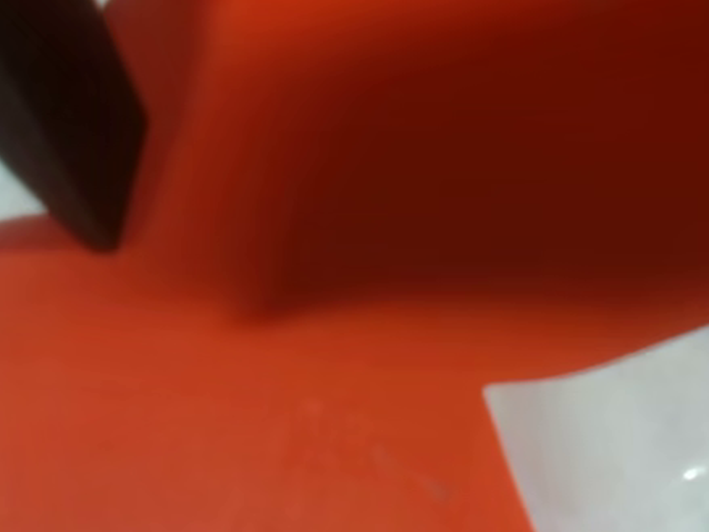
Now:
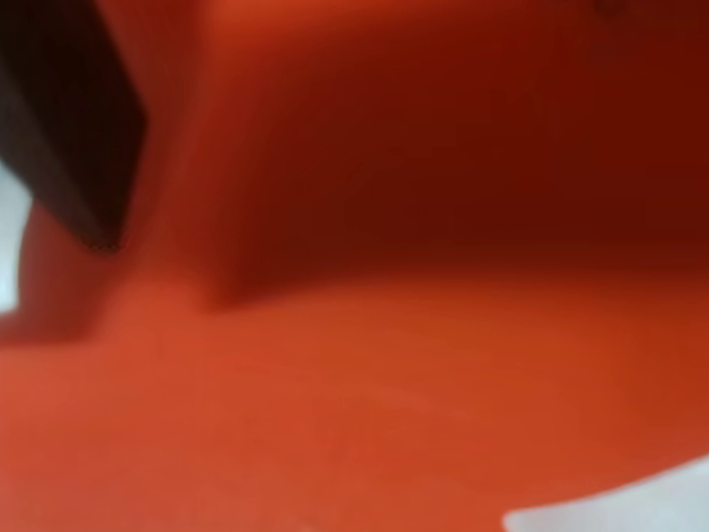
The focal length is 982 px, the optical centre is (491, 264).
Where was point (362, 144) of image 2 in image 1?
[369, 76]
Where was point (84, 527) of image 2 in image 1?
[115, 395]
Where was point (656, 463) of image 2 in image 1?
[625, 349]
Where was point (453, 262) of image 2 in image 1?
[448, 179]
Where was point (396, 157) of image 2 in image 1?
[400, 88]
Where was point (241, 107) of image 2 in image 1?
[260, 43]
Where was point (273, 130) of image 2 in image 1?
[289, 63]
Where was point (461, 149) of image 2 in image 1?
[459, 81]
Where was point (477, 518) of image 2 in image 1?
[463, 392]
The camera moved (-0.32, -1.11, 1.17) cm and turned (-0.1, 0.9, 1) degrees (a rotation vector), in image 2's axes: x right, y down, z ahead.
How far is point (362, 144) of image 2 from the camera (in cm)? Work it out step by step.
In image 1: (369, 76)
Lens distortion: small
Without the rotation = (369, 76) rotated by (0.1, -0.9, -1) degrees = (350, 76)
Parallax in y = 76 - 144 = -68 px
Pixels from centre = 76 - 264 = -188 px
Depth = (focal length * move down - pixels from centre * move ahead) / parallax = (982 * (-1.11) - (-188) * 1.17) / (-68) = (-1090.02 - (-219.96)) / (-68) = -870.06 / (-68) = 12.8 cm
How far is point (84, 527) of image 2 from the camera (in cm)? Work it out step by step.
In image 1: (115, 395)
Lens distortion: small
Without the rotation = (115, 395) rotated by (0.1, -0.9, -1) degrees = (100, 401)
Parallax in y = 401 - 527 = -126 px
Pixels from centre = 401 - 264 = 137 px
Depth = (focal length * move down - pixels from centre * move ahead) / parallax = (982 * (-1.11) - 137 * 1.17) / (-126) = (-1090.02 - 160.29) / (-126) = -1250.31 / (-126) = 9.9 cm
